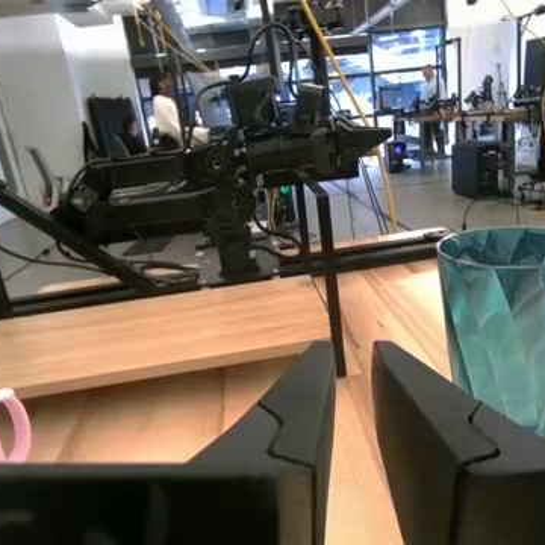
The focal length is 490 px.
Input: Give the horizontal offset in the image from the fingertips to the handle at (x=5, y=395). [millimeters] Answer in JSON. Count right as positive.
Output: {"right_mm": -234}
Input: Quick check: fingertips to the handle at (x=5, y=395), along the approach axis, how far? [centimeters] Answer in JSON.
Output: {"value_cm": 20.6}
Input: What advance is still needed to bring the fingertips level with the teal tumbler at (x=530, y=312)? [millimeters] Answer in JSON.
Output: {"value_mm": 122}
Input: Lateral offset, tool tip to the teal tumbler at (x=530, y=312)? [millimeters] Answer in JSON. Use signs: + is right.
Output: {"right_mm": 95}
